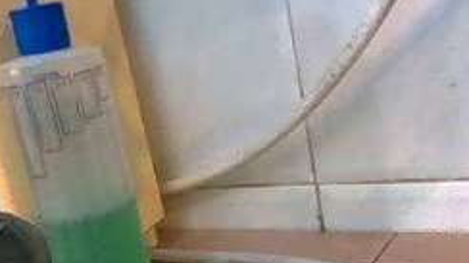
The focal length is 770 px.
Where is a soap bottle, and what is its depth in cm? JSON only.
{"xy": [60, 93], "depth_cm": 40.2}
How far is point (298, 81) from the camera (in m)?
0.532
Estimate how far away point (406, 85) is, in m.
0.498
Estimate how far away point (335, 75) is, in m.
0.488
